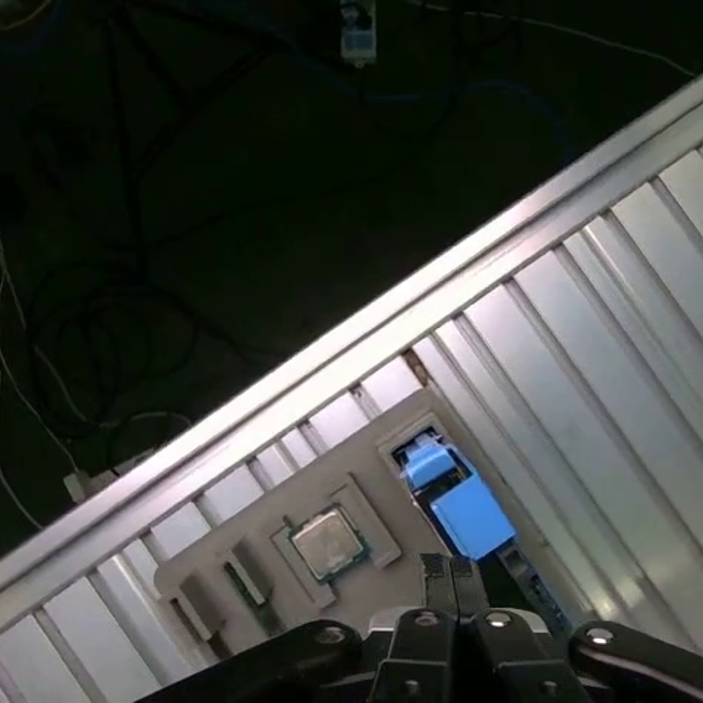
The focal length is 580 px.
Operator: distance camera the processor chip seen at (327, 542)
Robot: 34.0 cm
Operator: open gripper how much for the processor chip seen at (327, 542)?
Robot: 3.4 cm
